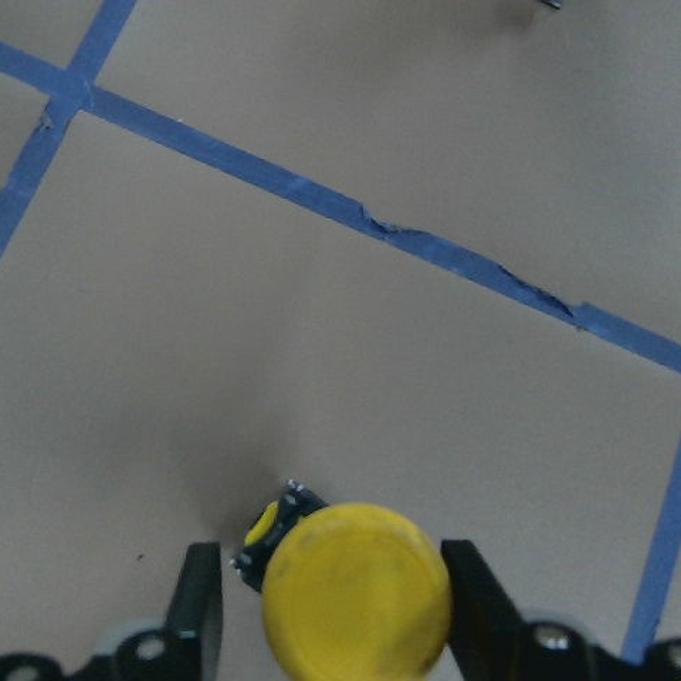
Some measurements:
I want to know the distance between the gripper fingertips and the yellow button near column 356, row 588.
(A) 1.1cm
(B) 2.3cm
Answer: B
